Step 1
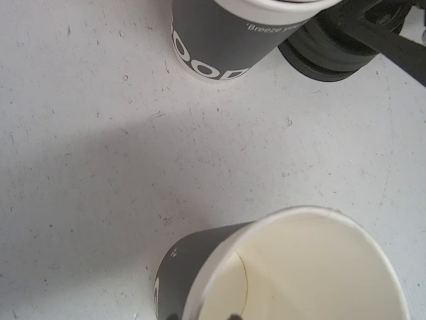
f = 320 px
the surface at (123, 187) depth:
8 in
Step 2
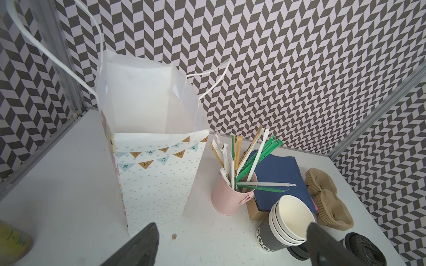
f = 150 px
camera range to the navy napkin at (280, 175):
20 in
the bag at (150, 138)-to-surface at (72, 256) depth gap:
4 in
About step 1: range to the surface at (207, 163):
9 in
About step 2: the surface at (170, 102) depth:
14 in
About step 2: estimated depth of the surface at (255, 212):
16 in
